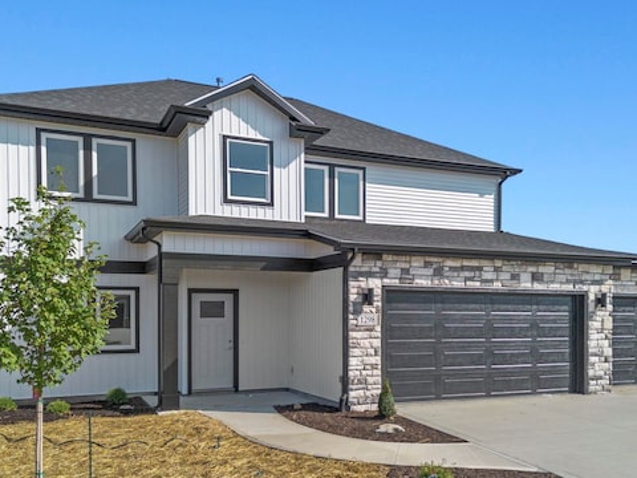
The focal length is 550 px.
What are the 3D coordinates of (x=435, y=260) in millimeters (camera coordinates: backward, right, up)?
(-11352, 2418, -450)

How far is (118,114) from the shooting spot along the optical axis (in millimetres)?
12301

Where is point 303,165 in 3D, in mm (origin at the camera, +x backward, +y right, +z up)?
(-13098, -360, 1745)

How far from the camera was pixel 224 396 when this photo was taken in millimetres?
12099

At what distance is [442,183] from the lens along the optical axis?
1589cm

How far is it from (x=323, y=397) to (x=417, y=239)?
3.87m

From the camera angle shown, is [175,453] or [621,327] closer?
[175,453]

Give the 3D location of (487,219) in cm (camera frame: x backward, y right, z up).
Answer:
(-1653, 508, 58)

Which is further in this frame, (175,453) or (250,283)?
(250,283)

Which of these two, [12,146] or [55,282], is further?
[12,146]

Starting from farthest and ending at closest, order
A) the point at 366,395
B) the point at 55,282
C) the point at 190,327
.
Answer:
the point at 190,327 > the point at 366,395 > the point at 55,282

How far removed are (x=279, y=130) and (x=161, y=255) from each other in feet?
14.1

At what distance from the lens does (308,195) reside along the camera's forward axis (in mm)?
14019

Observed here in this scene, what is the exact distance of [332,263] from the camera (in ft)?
36.0

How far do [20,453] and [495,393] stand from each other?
29.1ft

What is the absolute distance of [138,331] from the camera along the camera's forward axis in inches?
483

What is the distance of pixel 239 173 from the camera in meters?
12.4

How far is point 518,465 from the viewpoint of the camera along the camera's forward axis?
7003 millimetres

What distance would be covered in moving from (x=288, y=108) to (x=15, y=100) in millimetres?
5769

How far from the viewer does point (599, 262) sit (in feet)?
41.9

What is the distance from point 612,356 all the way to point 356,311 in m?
7.06

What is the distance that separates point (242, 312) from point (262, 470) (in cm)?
625

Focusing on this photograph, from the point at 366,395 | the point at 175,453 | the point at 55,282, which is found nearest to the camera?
the point at 55,282
